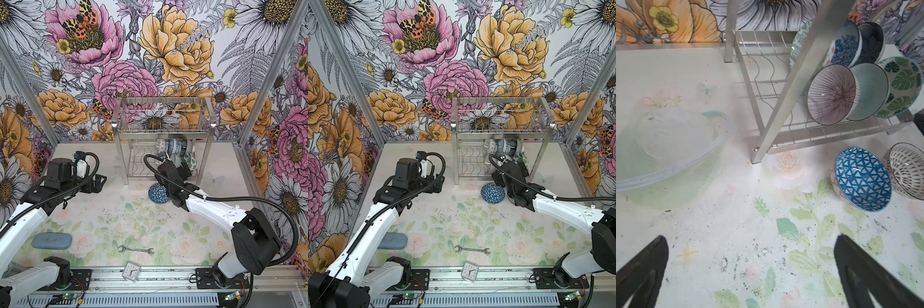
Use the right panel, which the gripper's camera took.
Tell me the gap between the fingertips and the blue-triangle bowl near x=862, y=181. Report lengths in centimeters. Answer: 36.0
